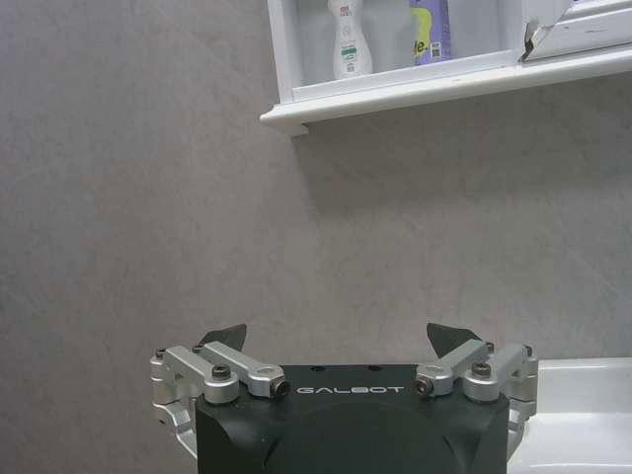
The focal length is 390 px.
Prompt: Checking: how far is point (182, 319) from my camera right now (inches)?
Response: 26.3

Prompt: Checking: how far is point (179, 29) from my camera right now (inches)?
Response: 23.5

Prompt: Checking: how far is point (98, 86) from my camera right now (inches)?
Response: 25.1

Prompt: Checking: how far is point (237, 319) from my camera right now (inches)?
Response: 25.4

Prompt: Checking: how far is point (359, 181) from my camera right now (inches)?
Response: 22.4

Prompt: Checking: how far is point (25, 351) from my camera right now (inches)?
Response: 29.5

